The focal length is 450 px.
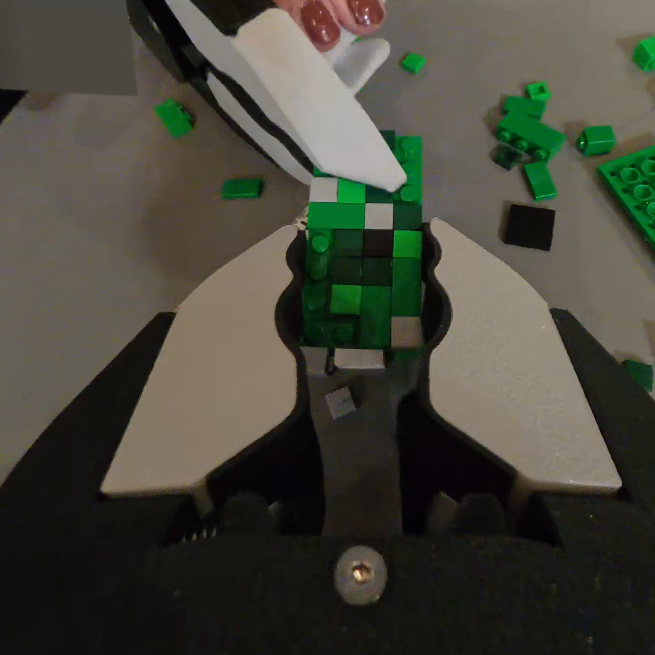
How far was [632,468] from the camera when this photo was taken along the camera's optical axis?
2.53 inches

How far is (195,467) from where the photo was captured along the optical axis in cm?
7.0

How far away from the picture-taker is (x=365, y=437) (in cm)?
15.1

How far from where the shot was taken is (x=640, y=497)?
6.2cm

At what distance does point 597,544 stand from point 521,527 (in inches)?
0.48

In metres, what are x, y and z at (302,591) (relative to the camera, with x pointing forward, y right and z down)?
(0.054, -0.002, 0.027)

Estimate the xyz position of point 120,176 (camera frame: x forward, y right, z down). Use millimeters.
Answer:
(210, -93, -71)

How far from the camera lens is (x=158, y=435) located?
0.246ft

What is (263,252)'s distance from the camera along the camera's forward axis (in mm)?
112

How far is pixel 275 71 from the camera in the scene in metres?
0.11

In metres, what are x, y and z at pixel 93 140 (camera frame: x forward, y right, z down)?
(0.221, -0.112, -0.093)

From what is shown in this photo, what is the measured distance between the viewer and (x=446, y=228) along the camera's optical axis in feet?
0.38

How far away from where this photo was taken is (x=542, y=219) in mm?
155
